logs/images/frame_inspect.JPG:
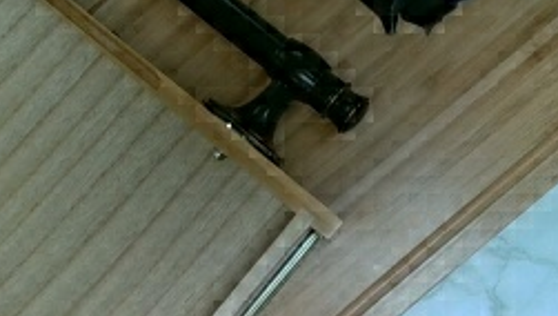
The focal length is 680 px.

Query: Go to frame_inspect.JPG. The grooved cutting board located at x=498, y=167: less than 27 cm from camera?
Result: no
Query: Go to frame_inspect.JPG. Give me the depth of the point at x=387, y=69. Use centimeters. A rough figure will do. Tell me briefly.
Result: About 43 cm from the camera.
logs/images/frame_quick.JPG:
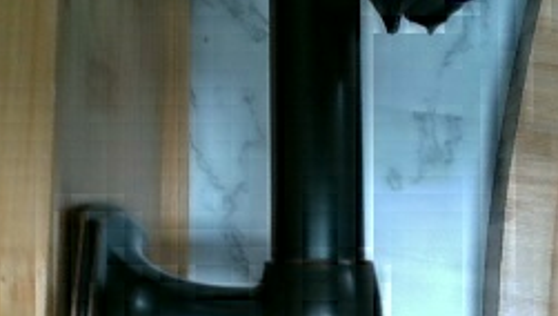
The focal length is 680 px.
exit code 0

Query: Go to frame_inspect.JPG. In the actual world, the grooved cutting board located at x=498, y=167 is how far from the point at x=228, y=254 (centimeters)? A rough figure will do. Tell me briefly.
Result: I get 17 cm.
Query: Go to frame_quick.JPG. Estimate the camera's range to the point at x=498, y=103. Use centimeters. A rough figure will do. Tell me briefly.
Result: I'd estimate 22 cm.
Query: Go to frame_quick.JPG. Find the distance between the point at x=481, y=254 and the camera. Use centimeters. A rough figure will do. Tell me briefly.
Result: Estimated at 21 cm.
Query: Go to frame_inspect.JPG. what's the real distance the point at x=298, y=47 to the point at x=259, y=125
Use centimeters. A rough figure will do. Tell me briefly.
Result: Just about 5 cm.
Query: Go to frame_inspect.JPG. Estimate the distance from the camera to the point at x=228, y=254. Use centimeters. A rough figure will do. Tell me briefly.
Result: It's 42 cm away.
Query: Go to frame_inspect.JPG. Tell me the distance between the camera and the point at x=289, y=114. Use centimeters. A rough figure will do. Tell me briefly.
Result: Maybe 43 cm.
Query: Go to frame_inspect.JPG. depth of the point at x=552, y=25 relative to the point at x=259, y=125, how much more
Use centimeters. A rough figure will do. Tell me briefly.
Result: Looks like 7 cm.
